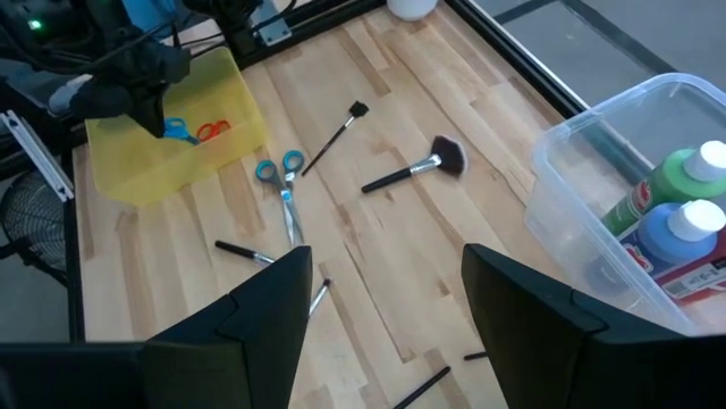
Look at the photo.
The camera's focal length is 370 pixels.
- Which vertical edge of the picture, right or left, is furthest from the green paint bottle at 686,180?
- Left
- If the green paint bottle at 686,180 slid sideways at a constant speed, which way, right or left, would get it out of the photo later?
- Left
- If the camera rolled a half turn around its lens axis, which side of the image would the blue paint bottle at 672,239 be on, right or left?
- Left
